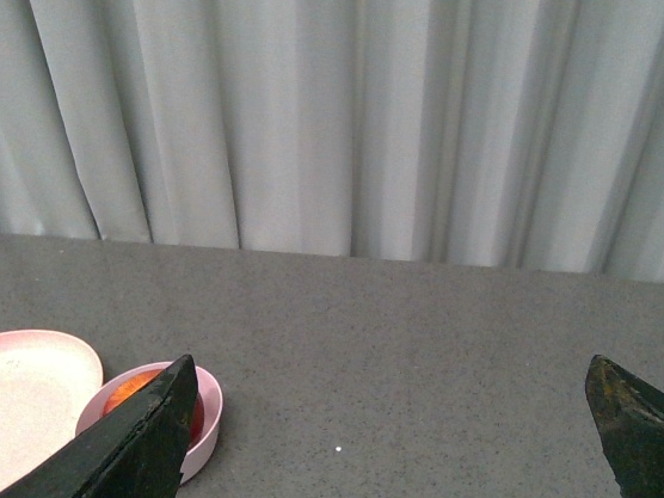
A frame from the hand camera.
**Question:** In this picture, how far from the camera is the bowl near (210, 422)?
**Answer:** 41.6 centimetres.

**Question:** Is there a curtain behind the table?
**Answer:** Yes, a pale grey curtain hangs behind the table.

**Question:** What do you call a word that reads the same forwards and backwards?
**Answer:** A word that reads the same both ways is called a palindrome.

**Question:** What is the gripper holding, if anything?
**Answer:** The gripper isn't holding anything; its jaws are wide open.

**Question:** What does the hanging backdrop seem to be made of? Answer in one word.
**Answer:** Fabric

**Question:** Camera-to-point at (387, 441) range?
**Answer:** 43.0 centimetres.

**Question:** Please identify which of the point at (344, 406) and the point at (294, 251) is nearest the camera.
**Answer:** The point at (344, 406).

